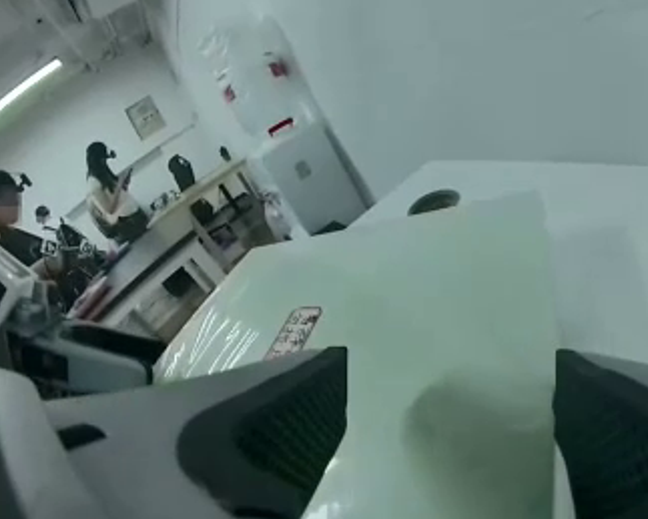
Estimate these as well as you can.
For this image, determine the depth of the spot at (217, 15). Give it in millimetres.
1422
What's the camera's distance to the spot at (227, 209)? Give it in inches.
175.2
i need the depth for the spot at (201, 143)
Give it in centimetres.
481.1
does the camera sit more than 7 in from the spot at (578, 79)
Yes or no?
Yes.
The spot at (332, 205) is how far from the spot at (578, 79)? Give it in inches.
41.0
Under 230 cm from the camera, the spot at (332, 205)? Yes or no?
Yes.
